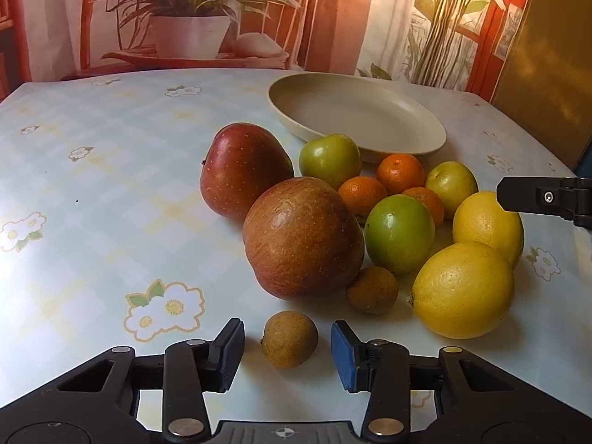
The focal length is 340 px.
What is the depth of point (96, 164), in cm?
25.1
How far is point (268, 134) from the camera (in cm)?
19.5
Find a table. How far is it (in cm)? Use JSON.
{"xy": [66, 221], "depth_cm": 20.3}
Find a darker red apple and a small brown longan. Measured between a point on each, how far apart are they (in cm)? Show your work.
Darker red apple: pixel (245, 176), depth ≈ 17.9 cm
Small brown longan: pixel (289, 339), depth ≈ 13.7 cm
Offset in the image plane ≈ 7.9 cm
Depth offset = 17.9 − 13.7 = 4.2 cm
Total distance = √(offset in the image plane² + depth offset²) = √(7.9² + 4.2²) = 8.9 cm
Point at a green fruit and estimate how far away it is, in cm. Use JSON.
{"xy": [399, 233], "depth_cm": 17.2}
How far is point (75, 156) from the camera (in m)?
0.257
